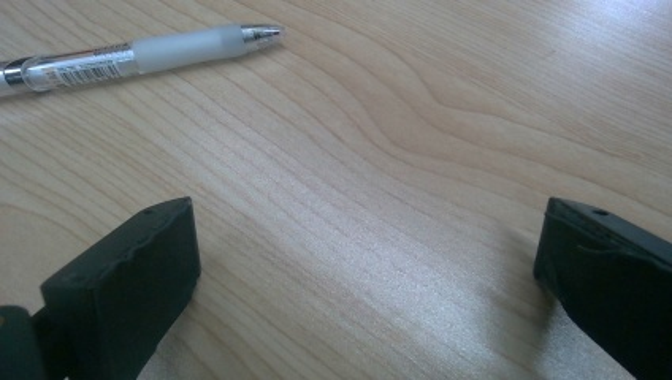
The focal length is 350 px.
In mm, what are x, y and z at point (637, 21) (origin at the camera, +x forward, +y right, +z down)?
(141, 125, -69)

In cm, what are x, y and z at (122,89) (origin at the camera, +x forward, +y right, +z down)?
(12.7, -7.9, -3.7)

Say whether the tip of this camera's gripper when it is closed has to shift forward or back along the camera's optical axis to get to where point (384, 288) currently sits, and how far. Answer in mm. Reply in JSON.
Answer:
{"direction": "back", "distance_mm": 18}

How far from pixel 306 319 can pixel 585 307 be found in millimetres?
64

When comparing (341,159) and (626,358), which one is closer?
(626,358)

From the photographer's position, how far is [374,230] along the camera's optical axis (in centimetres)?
10.2

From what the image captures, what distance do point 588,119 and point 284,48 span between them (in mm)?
114

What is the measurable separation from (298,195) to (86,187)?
6.8 centimetres

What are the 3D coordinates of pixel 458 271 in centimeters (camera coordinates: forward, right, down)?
(9.6, 3.5, 2.3)

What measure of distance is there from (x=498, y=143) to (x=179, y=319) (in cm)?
11.1

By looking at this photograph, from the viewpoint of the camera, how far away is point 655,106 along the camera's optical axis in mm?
122

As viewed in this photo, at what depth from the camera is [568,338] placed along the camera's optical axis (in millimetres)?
88

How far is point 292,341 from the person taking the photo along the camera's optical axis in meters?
0.089

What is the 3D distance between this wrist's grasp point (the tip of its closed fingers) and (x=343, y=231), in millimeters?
14

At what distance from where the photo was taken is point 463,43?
13.6cm

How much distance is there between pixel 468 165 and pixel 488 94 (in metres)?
0.032

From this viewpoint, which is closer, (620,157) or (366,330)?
(366,330)

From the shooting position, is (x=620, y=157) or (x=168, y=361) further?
(x=620, y=157)

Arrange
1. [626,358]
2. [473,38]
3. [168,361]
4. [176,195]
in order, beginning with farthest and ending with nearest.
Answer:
[473,38] → [176,195] → [168,361] → [626,358]

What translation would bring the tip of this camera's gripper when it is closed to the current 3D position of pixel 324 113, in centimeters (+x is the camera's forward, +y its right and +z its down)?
(0.9, -1.3, -3.3)

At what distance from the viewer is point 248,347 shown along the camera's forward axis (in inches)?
3.47

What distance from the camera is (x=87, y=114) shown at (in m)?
0.122

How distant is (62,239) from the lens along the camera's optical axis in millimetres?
101

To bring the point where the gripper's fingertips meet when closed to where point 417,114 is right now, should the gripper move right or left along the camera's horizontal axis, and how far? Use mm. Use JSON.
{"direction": "right", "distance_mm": 20}

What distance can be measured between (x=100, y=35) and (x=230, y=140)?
0.079 meters

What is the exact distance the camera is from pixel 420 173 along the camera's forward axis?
110 mm

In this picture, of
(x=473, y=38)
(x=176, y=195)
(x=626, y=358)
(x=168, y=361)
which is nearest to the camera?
(x=626, y=358)
